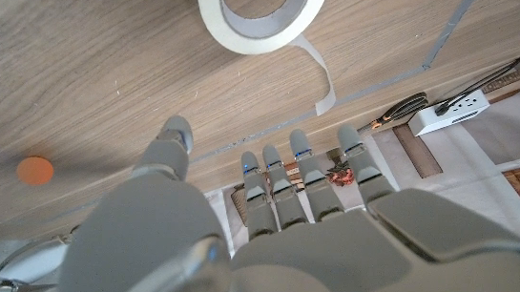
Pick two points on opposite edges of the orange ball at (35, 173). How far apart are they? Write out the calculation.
Actual size ≈ 4.5 cm
Edge pixels: (35, 156), (35, 185)
Apparent size = 185 − 156 = 29 px
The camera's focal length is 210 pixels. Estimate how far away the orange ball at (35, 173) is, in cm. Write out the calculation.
Distance = focal length × actual size ÷ apparent size = 210 × 4.5 ÷ 29 = 32.6 cm
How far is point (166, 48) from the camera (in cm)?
23.1
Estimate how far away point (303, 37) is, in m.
0.259
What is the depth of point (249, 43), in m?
0.221
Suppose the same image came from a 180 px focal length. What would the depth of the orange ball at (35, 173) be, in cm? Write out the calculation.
Distance = focal length × actual size ÷ apparent size = 180 × 4.5 ÷ 29 = 27.9 cm
